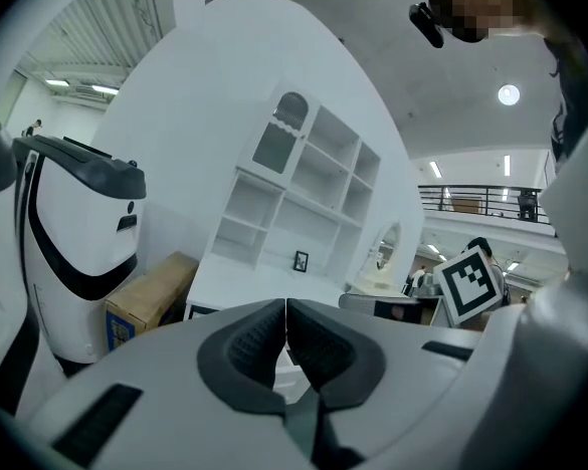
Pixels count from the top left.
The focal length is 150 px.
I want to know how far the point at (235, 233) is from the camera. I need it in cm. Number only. 103.2
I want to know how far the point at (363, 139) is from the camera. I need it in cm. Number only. 107.1
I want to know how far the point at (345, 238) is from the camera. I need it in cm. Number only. 135.0
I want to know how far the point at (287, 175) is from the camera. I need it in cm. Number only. 83.6
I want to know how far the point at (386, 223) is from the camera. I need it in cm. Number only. 174.1
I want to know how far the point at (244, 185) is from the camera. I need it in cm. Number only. 99.0
